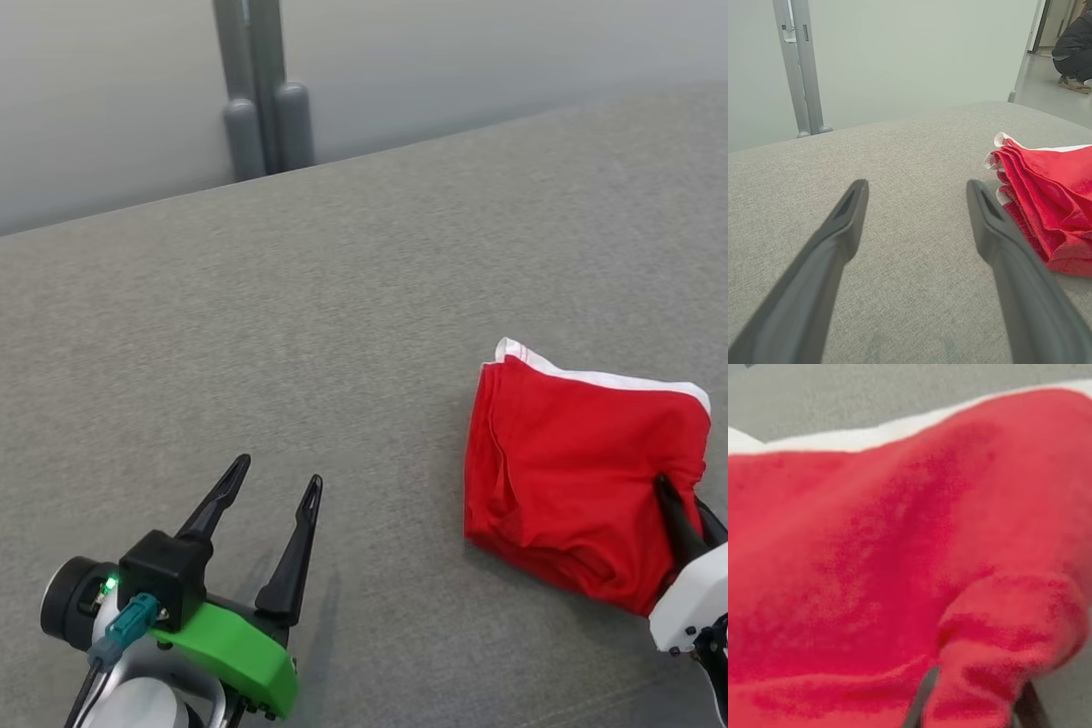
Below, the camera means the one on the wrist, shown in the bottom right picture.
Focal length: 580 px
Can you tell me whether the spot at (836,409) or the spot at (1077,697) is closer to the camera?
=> the spot at (1077,697)
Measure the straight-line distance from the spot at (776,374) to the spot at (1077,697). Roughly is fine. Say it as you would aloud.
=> twenty-nine centimetres
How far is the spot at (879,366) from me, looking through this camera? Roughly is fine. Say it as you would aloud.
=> thirty-one centimetres
